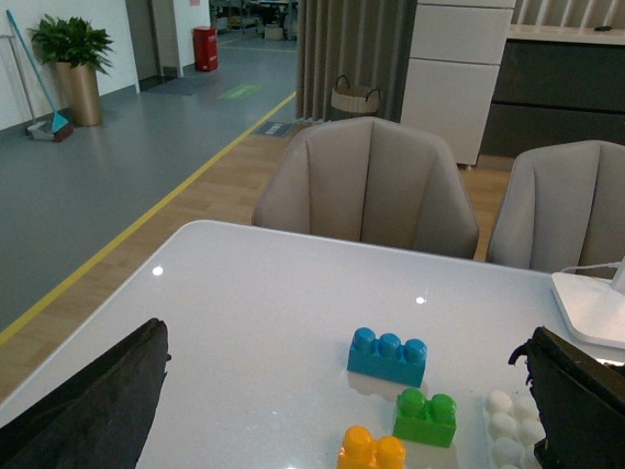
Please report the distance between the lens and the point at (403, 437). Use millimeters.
482 mm
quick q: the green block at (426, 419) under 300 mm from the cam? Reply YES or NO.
NO
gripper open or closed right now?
Open, jaws wide apart
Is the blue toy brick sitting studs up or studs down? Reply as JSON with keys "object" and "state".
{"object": "blue toy brick", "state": "studs up"}
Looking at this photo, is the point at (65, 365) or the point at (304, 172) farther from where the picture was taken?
The point at (304, 172)
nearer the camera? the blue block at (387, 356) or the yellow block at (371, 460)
The yellow block
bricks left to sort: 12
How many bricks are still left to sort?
There are 12 bricks left to sort.
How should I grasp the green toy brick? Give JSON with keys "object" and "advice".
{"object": "green toy brick", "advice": "grip it by two opposite flat sides with light force and avoid bumping the bricks next to it"}
